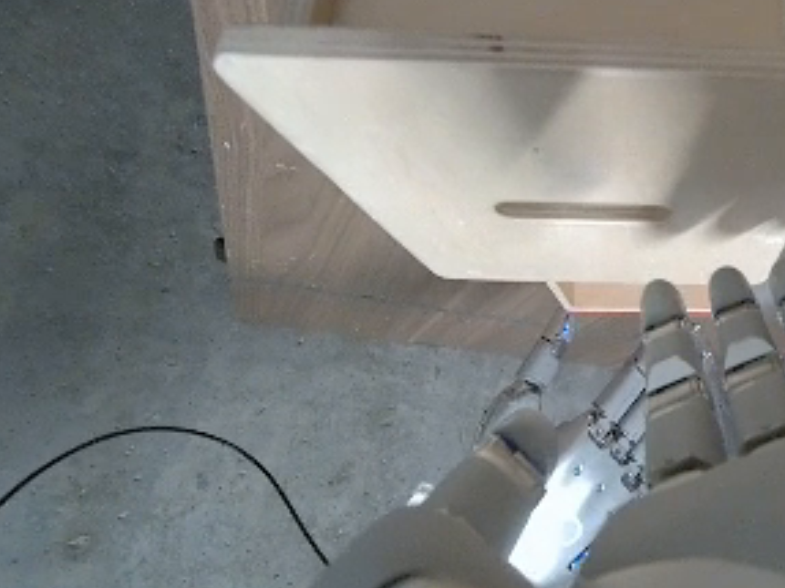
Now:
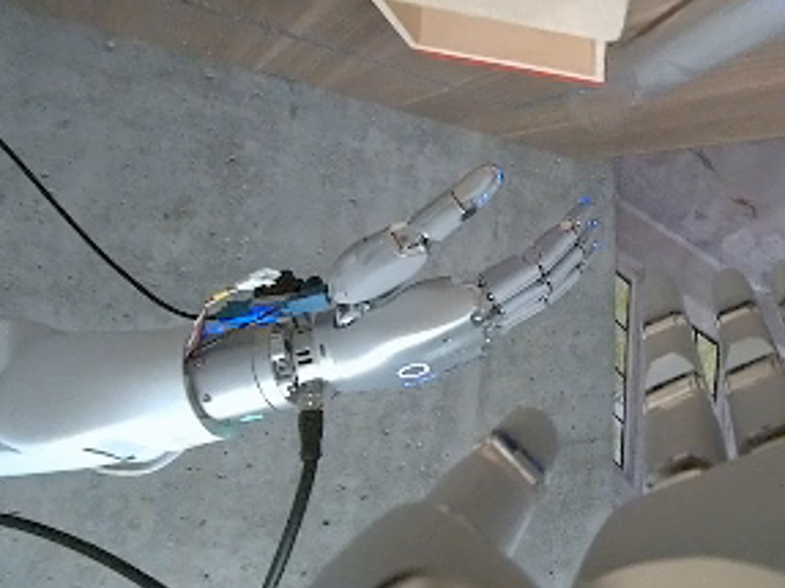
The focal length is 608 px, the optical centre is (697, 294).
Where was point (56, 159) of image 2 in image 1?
[250, 444]
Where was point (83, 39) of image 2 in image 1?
[281, 339]
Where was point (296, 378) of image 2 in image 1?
out of view
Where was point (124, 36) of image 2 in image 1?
[311, 332]
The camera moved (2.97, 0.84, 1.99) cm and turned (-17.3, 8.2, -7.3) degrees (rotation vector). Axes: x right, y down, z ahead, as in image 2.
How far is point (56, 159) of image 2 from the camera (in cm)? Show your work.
Same point in image 1: (250, 444)
Lens distortion: small, but non-square pixels can throw off triangulation
Estimated depth ≈ 67.7 cm
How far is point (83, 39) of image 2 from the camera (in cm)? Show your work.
Same point in image 1: (281, 339)
Lens distortion: small, but non-square pixels can throw off triangulation
Estimated depth ≈ 68.2 cm
